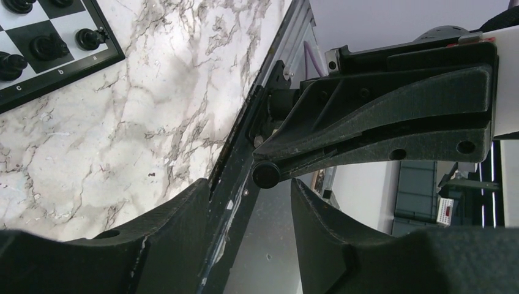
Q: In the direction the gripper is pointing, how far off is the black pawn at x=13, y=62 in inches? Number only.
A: 3.4
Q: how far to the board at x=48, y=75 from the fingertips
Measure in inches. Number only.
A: 7.4
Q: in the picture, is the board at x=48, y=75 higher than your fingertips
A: yes
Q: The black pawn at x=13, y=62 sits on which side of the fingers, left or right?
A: left
